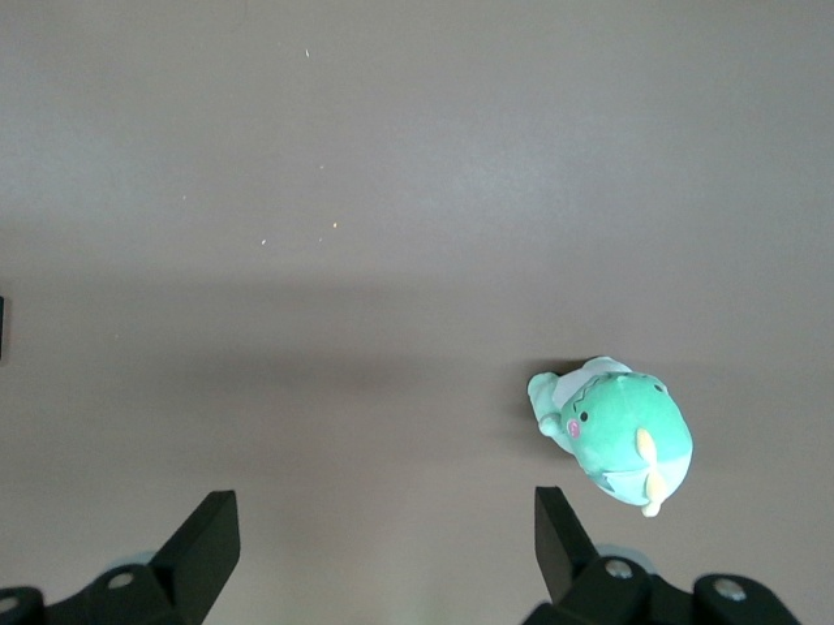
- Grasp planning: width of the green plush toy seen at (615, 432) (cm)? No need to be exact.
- To fit around the green plush toy seen at (615, 432), the fingers should spread 10 cm.
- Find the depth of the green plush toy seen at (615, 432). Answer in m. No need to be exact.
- The z-distance from the camera to the green plush toy seen at (615, 432) is 0.41 m.
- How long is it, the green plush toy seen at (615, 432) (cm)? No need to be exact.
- Along its longest axis, the green plush toy seen at (615, 432) measures 15 cm.
